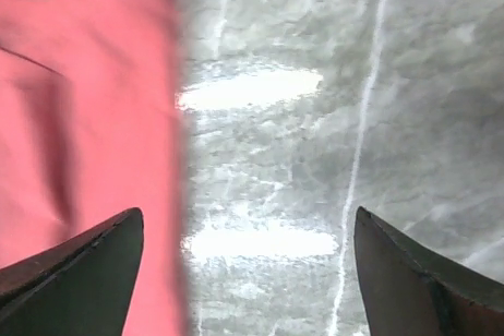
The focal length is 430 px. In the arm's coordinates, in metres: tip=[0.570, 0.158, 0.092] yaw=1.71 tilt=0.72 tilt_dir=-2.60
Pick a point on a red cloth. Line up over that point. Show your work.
Red cloth: pixel (40, 116)
Going straight down, the gripper lands at: (300, 171)
Error right in the image ≈ -0.156 m
Error up in the image ≈ 0.024 m
Image right, in the arm's axes = (cos(yaw), sin(yaw)) = (cos(1.71), sin(1.71)) = (-0.139, 0.990)
Image up, in the arm's axes = (-sin(yaw), cos(yaw)) = (-0.990, -0.139)
Move = error right × image right + error up × image up = -0.156 × (-0.139, 0.990) + 0.024 × (-0.990, -0.139) = (-0.002, -0.158) m
Goal = tip + move = (0.570, 0.158) + (-0.002, -0.158) = (0.568, 0.000) m
Distance to move = √((-0.002)² + (-0.158)²) = 0.158 m
Lined up to begin with (within 0.02 m)? 0.158 ≥ 0.02, so no
